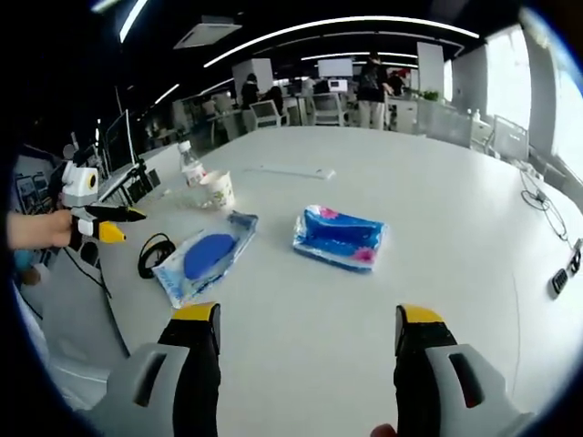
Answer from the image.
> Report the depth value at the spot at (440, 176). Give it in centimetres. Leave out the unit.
44.0
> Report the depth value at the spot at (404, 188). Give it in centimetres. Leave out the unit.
40.8
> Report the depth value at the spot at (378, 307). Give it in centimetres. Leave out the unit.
21.2
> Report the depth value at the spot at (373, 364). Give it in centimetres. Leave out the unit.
15.7
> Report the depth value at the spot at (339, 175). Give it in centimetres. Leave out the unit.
48.8
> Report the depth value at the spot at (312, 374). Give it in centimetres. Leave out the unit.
15.9
